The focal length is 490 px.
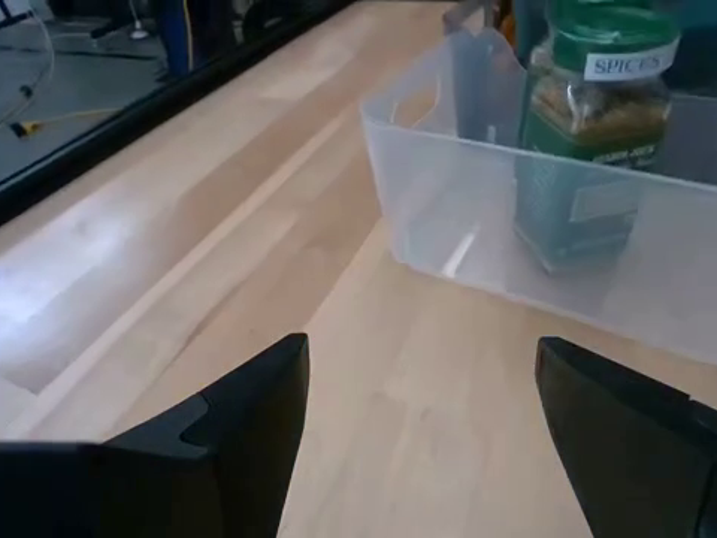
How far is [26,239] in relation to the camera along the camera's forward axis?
0.315m

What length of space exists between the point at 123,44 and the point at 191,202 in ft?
14.348

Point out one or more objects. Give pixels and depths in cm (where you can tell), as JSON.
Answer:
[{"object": "clear tray", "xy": [468, 221]}, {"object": "green-lidded jar", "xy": [598, 136], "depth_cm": 18.8}]

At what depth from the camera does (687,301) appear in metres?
0.186

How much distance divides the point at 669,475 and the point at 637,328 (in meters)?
0.167

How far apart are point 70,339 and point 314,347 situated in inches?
4.95

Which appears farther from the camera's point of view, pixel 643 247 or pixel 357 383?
pixel 357 383

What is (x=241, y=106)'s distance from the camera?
44.4cm

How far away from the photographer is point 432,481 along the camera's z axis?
17.3 cm

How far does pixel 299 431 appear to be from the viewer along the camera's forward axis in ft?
0.311

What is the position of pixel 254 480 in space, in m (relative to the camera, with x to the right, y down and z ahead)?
(-0.015, 0.032, 0.072)

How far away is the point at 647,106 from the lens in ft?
0.600

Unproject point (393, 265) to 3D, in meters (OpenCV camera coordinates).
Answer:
(0.019, -0.002, 0.264)

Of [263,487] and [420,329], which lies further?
[420,329]

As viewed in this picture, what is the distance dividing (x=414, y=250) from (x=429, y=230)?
19 mm

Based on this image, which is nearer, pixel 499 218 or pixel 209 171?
pixel 499 218

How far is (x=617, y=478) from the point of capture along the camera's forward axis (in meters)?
0.074

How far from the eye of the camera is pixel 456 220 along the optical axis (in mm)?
218
